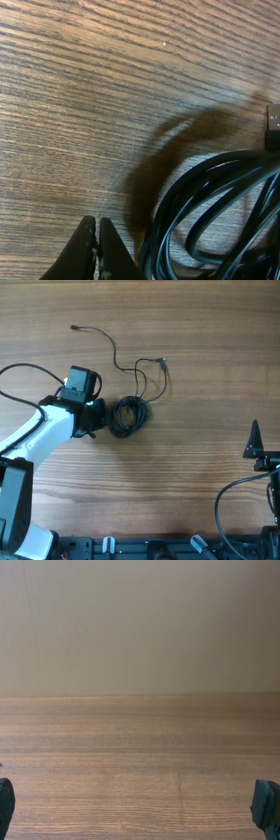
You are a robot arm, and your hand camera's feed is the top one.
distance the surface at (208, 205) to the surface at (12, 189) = 0.091 m
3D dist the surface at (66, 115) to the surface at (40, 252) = 0.060 m
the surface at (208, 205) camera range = 0.128 m
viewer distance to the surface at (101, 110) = 0.100 m
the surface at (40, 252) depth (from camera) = 0.103 m
